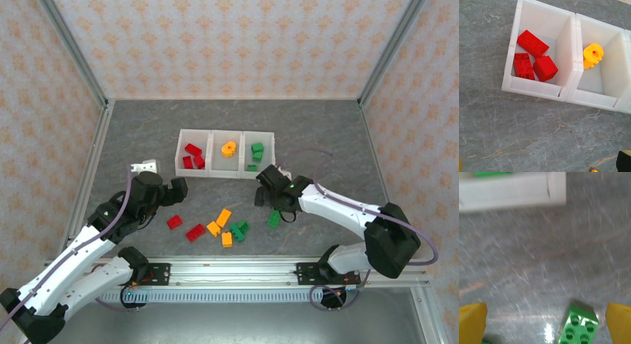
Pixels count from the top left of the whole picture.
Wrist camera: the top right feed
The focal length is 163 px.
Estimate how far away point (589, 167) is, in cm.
30.2
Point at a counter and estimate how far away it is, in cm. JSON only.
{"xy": [465, 103], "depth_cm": 28.3}
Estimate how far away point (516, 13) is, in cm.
28.9
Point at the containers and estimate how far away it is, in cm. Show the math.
Position in the image: (536, 88)
Opposite edges: (509, 43), (576, 56)
Size in the image = √((576 − 509)² + (56 − 43)²) = 68 px
Physical size ≈ 11.8 cm
Depth = focal length × physical size ÷ size in the image = 163 × 11.8 ÷ 68 = 28.3 cm
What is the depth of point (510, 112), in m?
0.300
